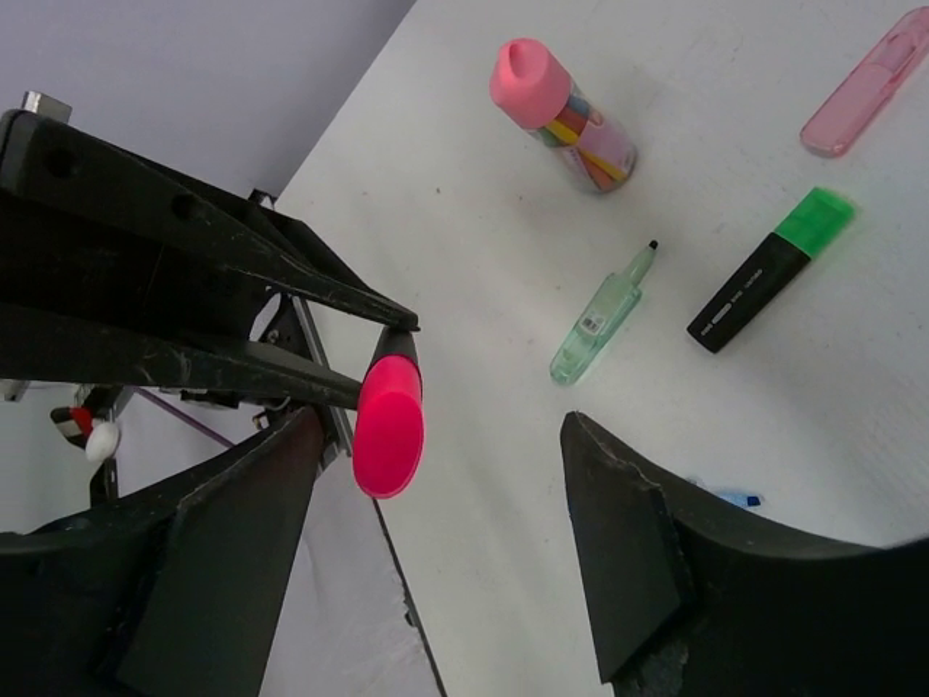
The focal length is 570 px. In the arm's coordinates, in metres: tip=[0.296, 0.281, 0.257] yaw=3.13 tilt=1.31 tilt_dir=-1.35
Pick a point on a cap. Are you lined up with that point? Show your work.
Cap: pixel (389, 429)
Going straight down, the gripper lands at: (441, 420)
Offset right in the image ≈ 0.006 m (measured in the arm's xy plane; from this camera angle, the point appears left of the landing spot)
Offset up in the image ≈ -0.008 m
Image right, in the arm's axes = (cos(yaw), sin(yaw)) = (cos(3.13), sin(3.13)) = (-1.000, 0.012)
Image up, in the arm's axes = (-sin(yaw), cos(yaw)) = (-0.012, -1.000)
Move = offset right * image right + offset up * image up = 0.006 * (-1.000, 0.012) + (-0.008) * (-0.012, -1.000) = (-0.006, 0.008) m
Target = tip + move = (0.296, 0.281) + (-0.006, 0.008) = (0.290, 0.289) m
Distance to move = sqrt((-0.006)^2 + 0.008^2) = 0.010 m
Lined up (within 0.02 m)? 0.010 < 0.02, so yes
